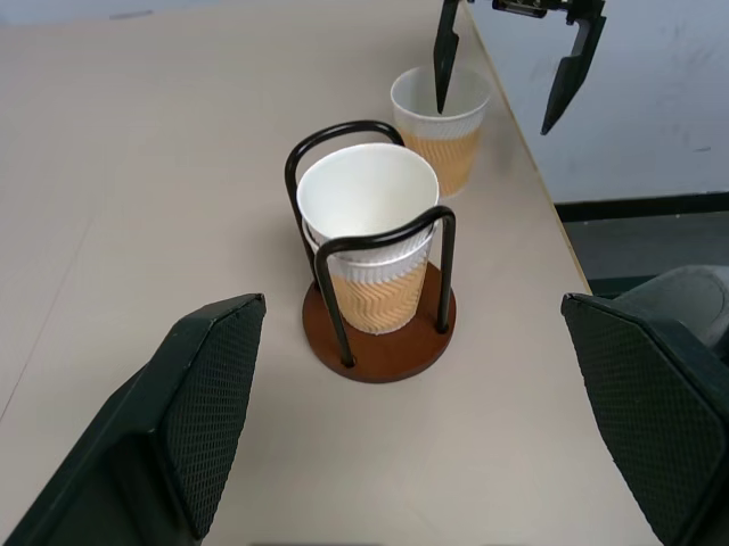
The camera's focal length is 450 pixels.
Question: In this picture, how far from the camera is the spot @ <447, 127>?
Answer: 12.3 inches

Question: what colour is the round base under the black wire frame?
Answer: it's a reddish brown.

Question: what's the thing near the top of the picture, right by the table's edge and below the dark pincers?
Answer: a paper cup

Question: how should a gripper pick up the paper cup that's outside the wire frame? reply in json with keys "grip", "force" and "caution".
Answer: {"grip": "close around the sides of the cup", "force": "gentle, so the paper doesn't crumple", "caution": "it's close to the table edge, so don't knock it off, and watch out for the other gripper above it"}

